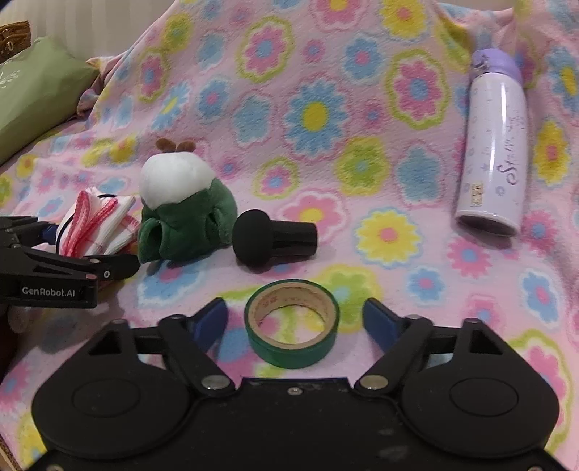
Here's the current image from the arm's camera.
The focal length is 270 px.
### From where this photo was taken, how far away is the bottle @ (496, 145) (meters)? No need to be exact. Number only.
0.17

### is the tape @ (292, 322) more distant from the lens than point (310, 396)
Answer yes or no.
yes

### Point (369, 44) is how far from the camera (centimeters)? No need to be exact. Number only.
21

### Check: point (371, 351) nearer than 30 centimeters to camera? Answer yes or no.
yes

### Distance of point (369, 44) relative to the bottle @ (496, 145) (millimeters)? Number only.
152

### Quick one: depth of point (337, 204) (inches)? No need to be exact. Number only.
9

